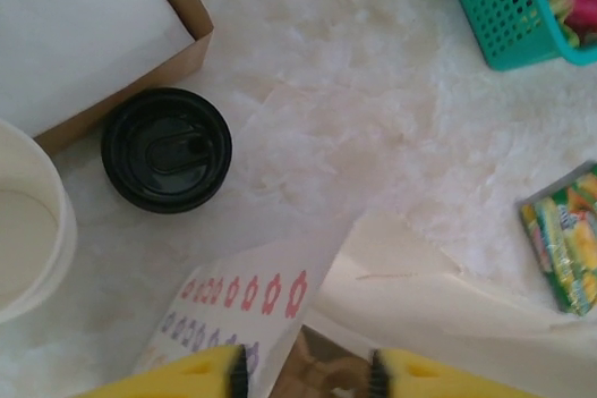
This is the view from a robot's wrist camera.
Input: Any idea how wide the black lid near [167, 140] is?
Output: About 8.8cm.
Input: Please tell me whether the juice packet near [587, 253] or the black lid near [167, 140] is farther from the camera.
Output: The juice packet is the farther one.
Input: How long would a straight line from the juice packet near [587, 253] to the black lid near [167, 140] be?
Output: About 44.0cm, straight-line.
